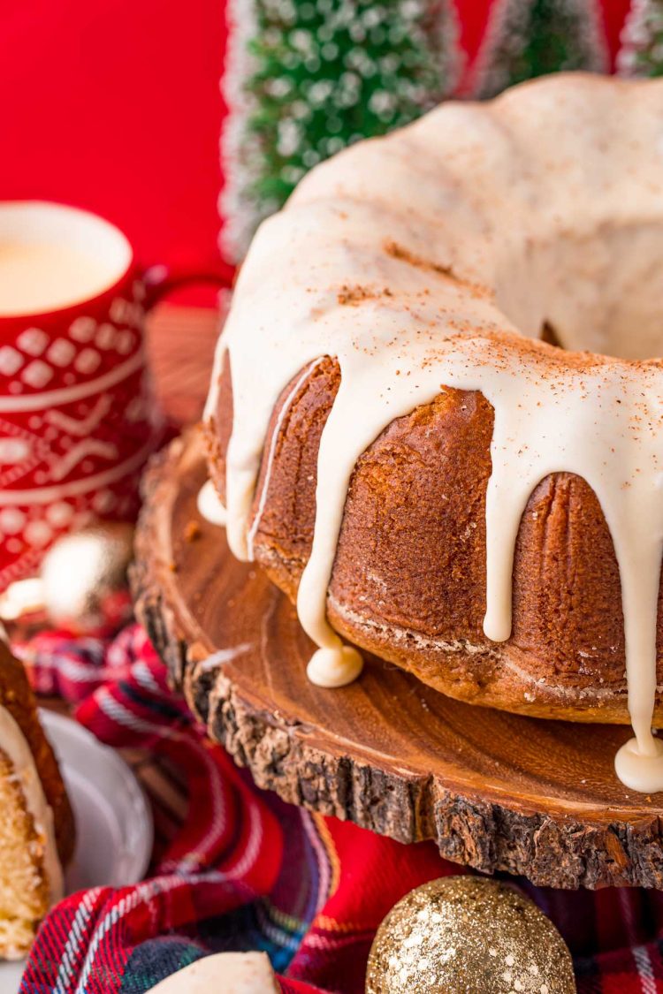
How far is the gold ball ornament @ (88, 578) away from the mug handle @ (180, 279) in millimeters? 137
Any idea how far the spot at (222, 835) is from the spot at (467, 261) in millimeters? 217
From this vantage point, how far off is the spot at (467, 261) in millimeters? 645
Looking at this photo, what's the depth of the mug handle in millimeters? 758
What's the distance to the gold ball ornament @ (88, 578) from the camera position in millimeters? 697
